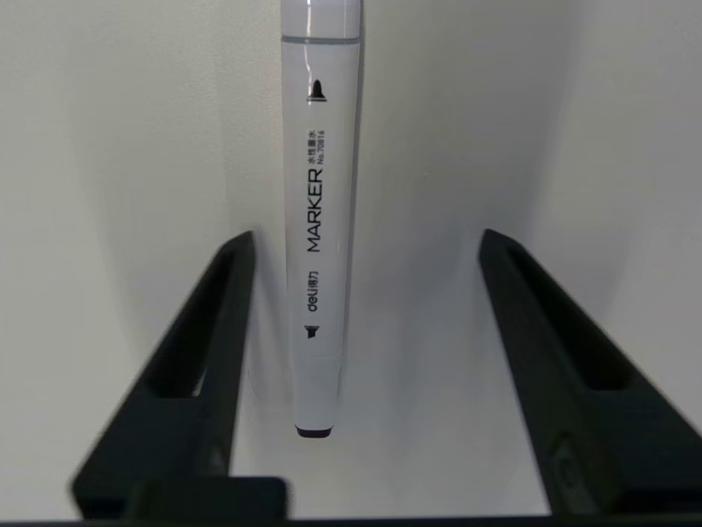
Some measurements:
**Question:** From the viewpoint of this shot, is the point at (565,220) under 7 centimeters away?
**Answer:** No

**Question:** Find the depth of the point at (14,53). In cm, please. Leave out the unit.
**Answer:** 10.8

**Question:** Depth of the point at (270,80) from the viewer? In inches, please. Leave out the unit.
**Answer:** 4.3

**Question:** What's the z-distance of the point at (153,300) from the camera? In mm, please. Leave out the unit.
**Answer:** 143

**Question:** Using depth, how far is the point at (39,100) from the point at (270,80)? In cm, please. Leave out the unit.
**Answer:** 5.8

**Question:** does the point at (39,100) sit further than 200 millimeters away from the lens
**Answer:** No

